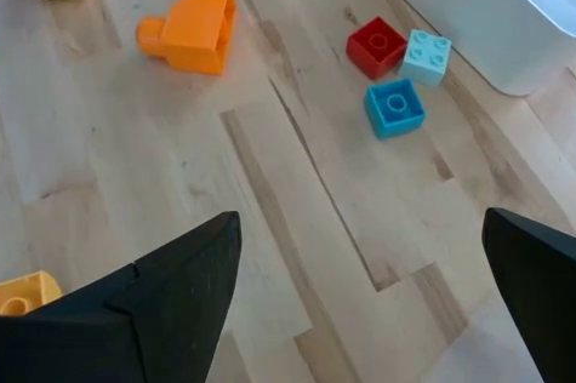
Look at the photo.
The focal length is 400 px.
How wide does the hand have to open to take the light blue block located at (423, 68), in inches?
About 1.2 inches, judging by the image.

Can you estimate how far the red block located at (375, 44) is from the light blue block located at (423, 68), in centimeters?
That's roughly 4.0 centimeters.

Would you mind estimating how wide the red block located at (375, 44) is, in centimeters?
3.8 centimeters, roughly.

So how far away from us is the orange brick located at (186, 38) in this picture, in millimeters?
Looks like 261 millimeters.

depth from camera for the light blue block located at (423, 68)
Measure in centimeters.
Roughly 28.8 centimeters.

